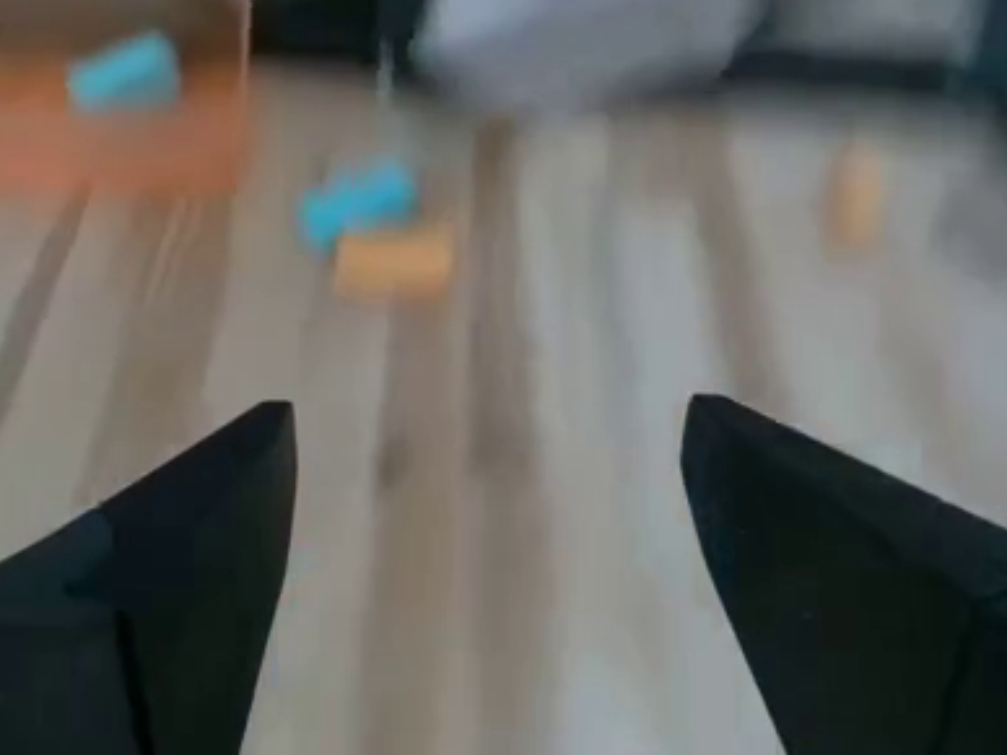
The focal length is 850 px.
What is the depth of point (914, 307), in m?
0.482
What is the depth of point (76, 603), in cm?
5.8
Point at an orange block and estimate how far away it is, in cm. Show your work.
Location: (393, 263)
Edge pixels: (337, 266), (453, 259)
Size in pixels = sqrt((453 - 337)^2 + (266 - 259)^2) = 116 px
Physical size ≈ 6.4 cm
Depth = focal length * physical size / size in pixels = 850 * 6.4 / 116 = 46.9 cm
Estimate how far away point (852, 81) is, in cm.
58.3
